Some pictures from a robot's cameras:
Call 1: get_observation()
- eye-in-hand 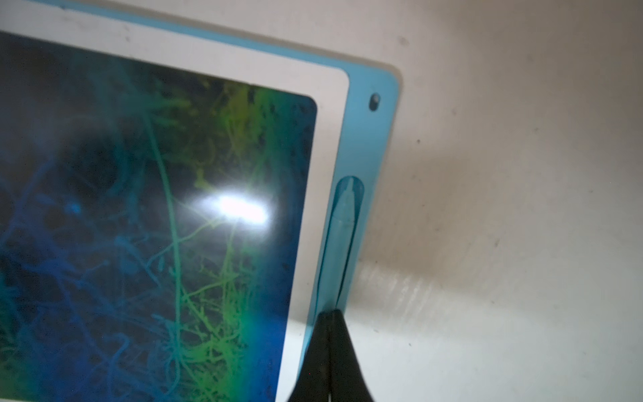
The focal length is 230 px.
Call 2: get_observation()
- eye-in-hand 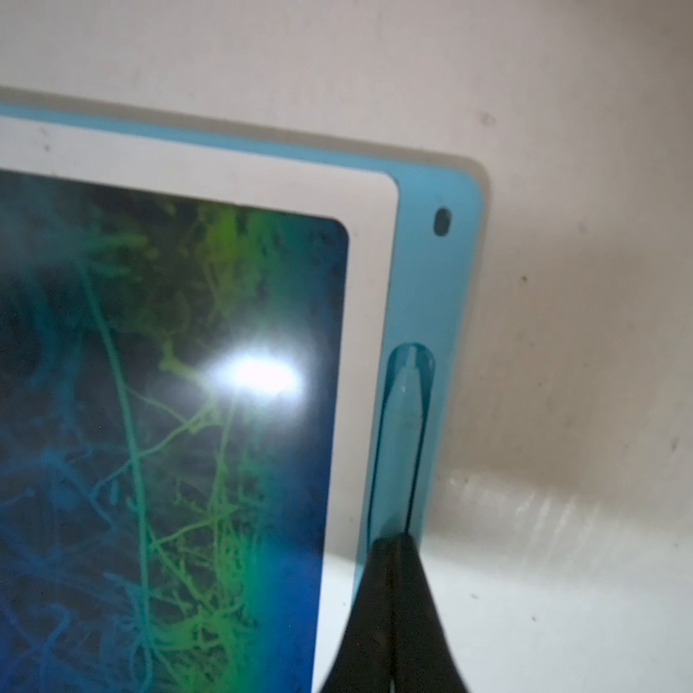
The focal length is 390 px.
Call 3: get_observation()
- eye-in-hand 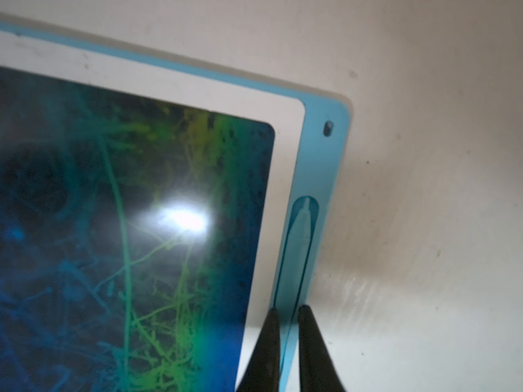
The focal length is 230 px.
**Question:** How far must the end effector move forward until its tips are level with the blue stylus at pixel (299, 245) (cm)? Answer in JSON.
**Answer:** {"answer_cm": 1.5}

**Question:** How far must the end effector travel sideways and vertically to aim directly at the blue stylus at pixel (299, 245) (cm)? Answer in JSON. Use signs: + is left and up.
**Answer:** {"left_cm": -0.6, "up_cm": 2.6}

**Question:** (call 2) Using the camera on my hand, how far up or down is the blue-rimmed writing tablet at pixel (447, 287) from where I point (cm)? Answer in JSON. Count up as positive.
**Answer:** {"up_cm": 6.2}

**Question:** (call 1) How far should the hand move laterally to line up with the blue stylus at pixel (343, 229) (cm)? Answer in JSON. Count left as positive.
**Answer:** {"left_cm": -0.7}

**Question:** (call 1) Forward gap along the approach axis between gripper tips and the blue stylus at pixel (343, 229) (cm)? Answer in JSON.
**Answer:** {"answer_cm": 1.0}

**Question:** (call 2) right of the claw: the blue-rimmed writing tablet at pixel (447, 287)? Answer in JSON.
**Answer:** {"answer": true}

